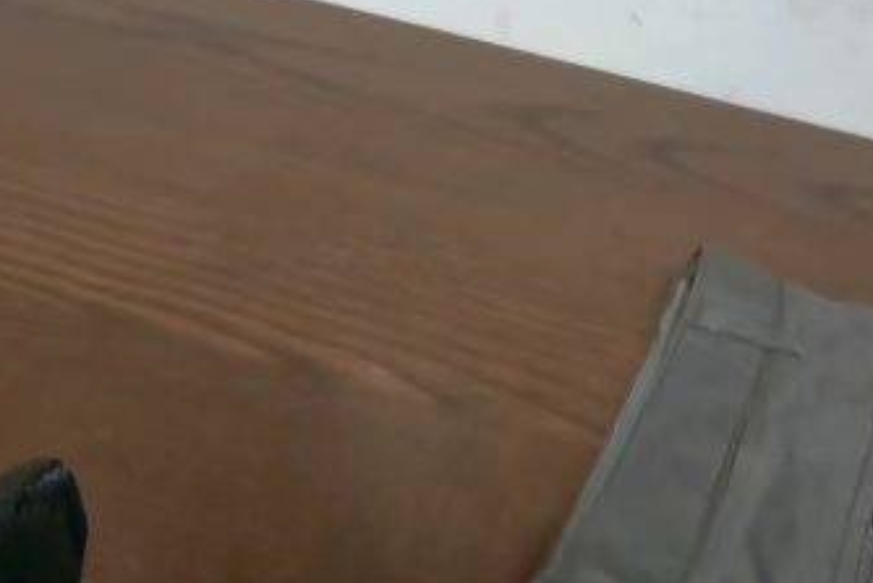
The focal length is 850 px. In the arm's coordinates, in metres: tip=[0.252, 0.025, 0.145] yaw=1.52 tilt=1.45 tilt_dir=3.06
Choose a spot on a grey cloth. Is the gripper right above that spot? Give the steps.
Grey cloth: at (707, 579)
Spot straight below the gripper: below the image
Offset right in the image ≈ 0.110 m
Offset up in the image ≈ 0.105 m
Image right, in the arm's axes = (cos(yaw), sin(yaw)) = (cos(1.52), sin(1.52)) = (0.051, 0.999)
Image up, in the arm's axes = (-sin(yaw), cos(yaw)) = (-0.999, 0.051)
Move = offset right × image right + offset up × image up = 0.110 × (0.051, 0.999) + 0.105 × (-0.999, 0.051) = (-0.099, 0.115) m
Goal = tip + move = (0.252, 0.025) + (-0.099, 0.115) = (0.153, 0.140) m
Length of the move = √((-0.099)² + 0.115²) = 0.152 m
Lined up (within 0.02 m)? 0.152 ≥ 0.02, so no
